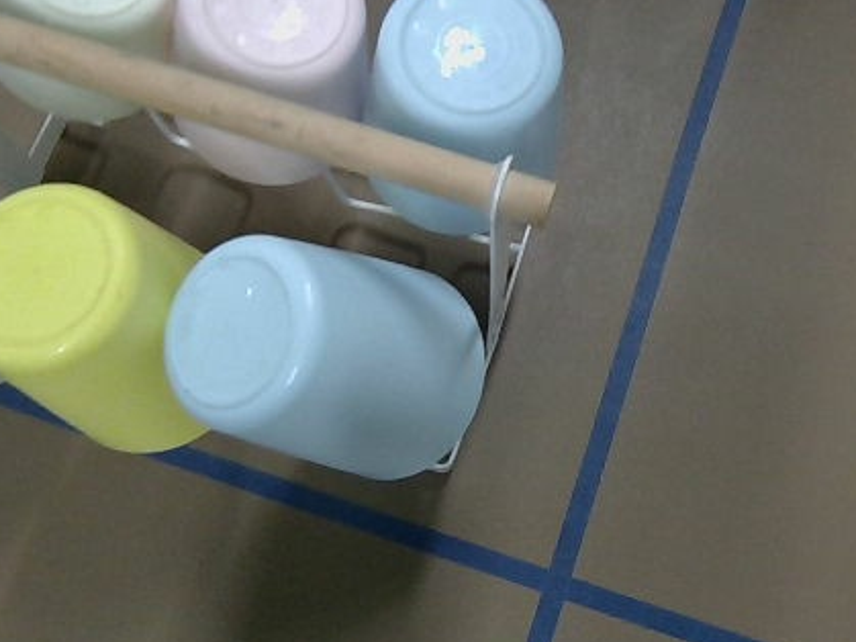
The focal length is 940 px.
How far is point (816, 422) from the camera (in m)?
0.421
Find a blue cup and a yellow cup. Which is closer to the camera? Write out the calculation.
Blue cup: pixel (470, 43), depth ≈ 29.0 cm
Yellow cup: pixel (62, 281), depth ≈ 26.0 cm
Depths: 26.0 < 29.0
Closer to the camera: yellow cup
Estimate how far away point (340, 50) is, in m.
0.297
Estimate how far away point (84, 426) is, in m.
0.304
